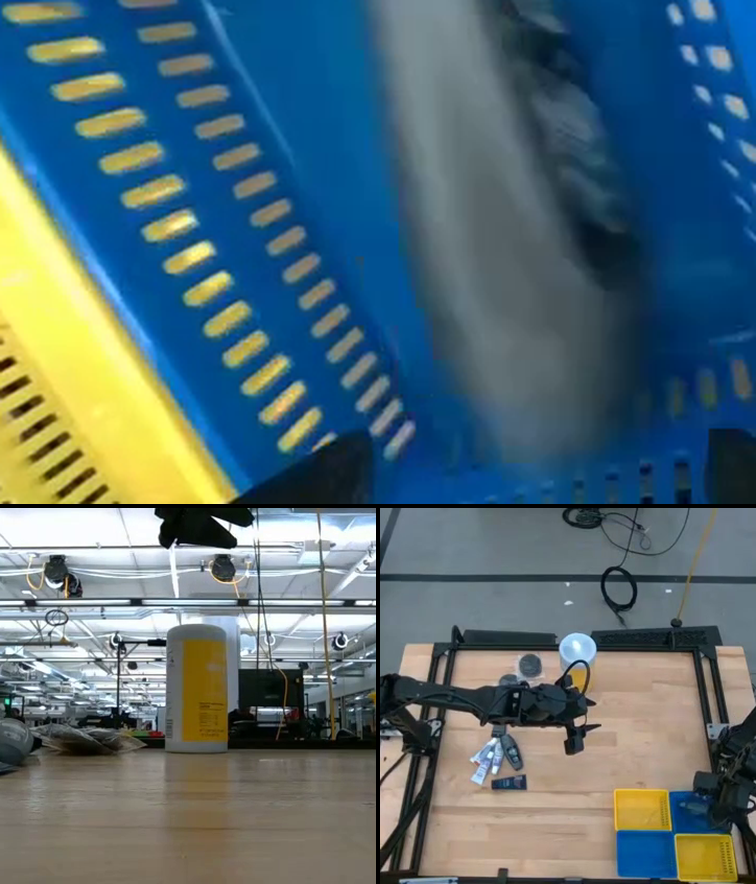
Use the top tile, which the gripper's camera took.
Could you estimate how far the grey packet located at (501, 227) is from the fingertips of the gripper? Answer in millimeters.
48
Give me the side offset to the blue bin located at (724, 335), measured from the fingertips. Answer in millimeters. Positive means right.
45
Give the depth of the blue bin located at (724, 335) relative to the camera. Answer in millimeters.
152
